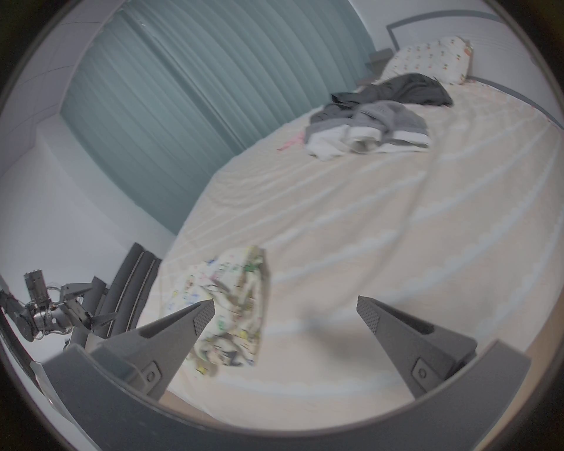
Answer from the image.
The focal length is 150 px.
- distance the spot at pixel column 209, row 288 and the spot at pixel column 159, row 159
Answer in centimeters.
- approx. 188 centimeters
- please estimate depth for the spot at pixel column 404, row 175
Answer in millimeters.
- approx. 212 millimeters
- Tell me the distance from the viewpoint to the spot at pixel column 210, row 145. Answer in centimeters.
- approx. 136 centimeters
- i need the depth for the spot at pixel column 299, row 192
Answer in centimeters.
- approx. 35 centimeters
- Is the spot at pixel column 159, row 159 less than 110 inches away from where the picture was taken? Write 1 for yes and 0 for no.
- 1
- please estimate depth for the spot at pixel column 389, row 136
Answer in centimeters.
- approx. 25 centimeters
